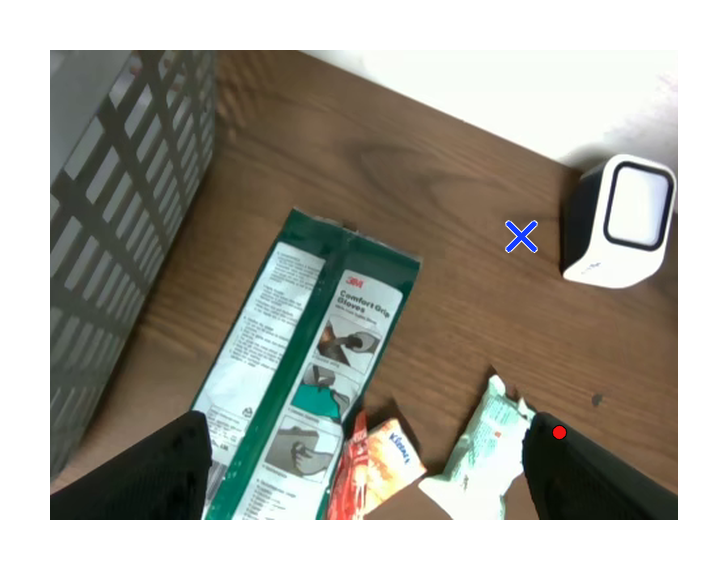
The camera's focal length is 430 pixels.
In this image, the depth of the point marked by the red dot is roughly 0.081 metres.
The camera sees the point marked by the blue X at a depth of 0.482 metres.
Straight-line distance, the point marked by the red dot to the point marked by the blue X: 0.432 metres.
